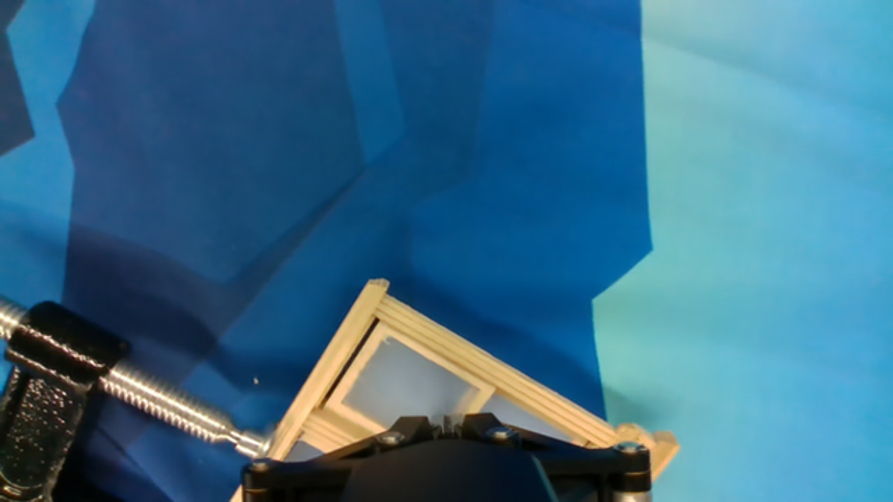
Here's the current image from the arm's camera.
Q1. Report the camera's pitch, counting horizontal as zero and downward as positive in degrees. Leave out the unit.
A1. 74

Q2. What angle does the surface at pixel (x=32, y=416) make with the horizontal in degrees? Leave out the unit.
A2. 6

